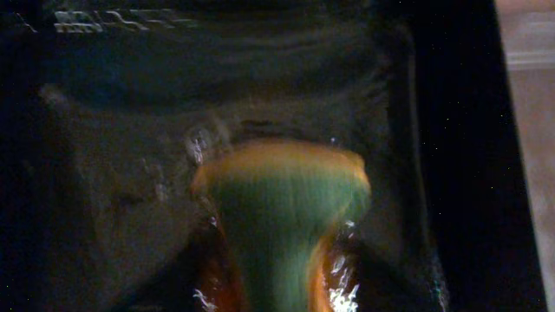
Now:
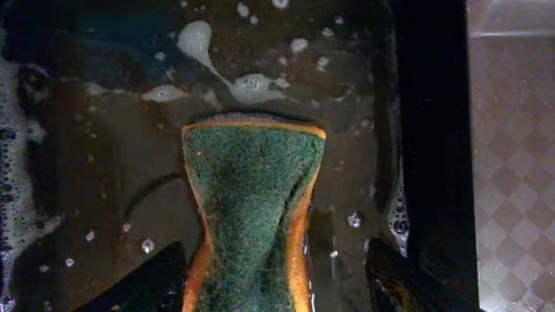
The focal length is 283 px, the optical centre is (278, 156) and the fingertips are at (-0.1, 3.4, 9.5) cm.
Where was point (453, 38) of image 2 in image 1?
[487, 64]
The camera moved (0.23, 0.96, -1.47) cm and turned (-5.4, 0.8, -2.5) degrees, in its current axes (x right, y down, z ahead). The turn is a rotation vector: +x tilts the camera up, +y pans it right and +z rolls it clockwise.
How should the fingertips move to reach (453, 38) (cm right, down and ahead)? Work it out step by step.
In image 1: (487, 64)
Lens distortion: small
With the camera's turn undone = (487, 64) rotated by (5.4, -0.8, 2.5) degrees = (492, 44)
Parallax in x = 492 - 453 = 39 px
Pixels from centre = 492 - 278 = 214 px
Depth = (focal length × move right - pixels from centre × move ahead) / parallax = (283 × 0.23 - 214 × (-1.47)) / 39 = (65.09 - (-314.58)) / 39 = 379.67 / 39 = 9.7 cm
Right of the camera = (x - centre x) × depth / focal length = (453 - 278) × 9.7 / 283 = 6.0 cm
Down from the camera = (y - centre y) × depth / focal length = (38 - 156) × 9.7 / 283 = -4.0 cm
From the fingertips = (right, down, depth) - fingertips = (6.0, -4.0, 9.7) - (-0.1, 3.4, 9.5) = (6.1, -7.4, 0.2) cm
Is that point where the fingertips would close? no
